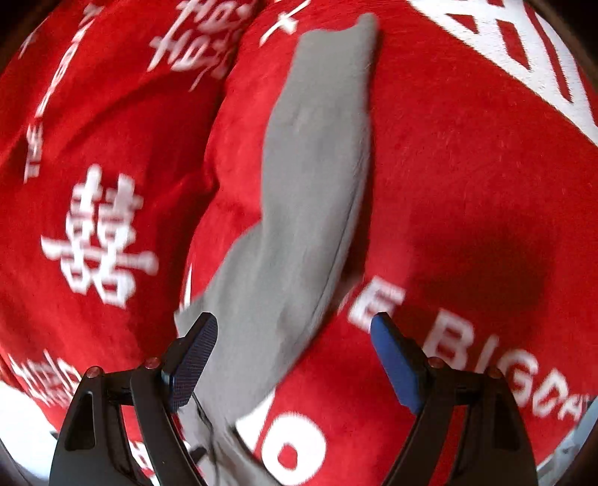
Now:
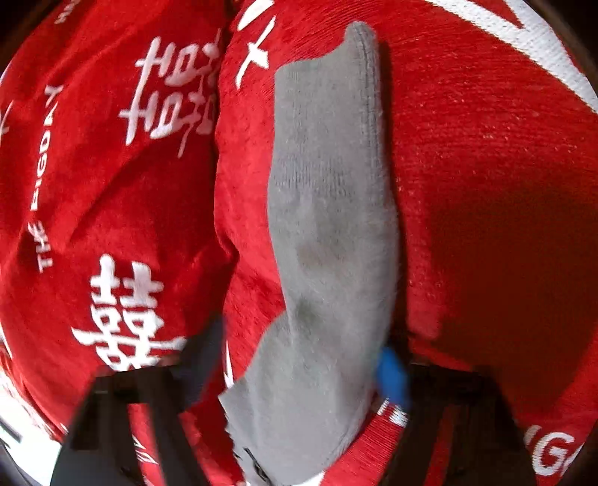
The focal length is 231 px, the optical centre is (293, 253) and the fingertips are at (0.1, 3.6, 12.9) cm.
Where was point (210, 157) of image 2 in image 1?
[216, 98]
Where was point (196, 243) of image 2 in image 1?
[183, 169]
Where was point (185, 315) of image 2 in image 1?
[156, 233]
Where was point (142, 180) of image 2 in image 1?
[152, 102]
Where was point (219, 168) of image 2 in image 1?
[222, 107]
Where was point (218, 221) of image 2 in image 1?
[210, 152]
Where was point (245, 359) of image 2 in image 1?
[208, 276]
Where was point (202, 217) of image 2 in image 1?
[195, 147]
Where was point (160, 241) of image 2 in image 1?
[152, 159]
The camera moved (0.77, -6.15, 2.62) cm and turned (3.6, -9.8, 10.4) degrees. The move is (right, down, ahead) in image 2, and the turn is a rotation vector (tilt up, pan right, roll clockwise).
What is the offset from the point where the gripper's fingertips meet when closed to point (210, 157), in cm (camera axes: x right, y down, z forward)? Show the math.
Same point in image 1: (216, 98)
Lens distortion: too large to triangulate
Estimated depth ~ 26.9 cm
Right of the camera ~ -10.8 cm
Down from the camera ~ -12.5 cm
Offset = (right, down, depth) - fingertips = (-10.8, -12.5, 26.9) - (0.1, 3.6, 12.9) = (-10.9, -16.1, 14.0) cm
Between the fingers? no
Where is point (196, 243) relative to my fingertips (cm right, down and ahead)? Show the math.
Same point in image 1: (183, 169)
Lens distortion: too large to triangulate
Estimated depth ~ 28.2 cm
Right of the camera ~ -12.6 cm
Down from the camera ~ -1.3 cm
Offset = (right, down, depth) - fingertips = (-12.6, -1.3, 28.2) - (0.1, 3.6, 12.9) = (-12.7, -4.9, 15.3) cm
Between the fingers? no
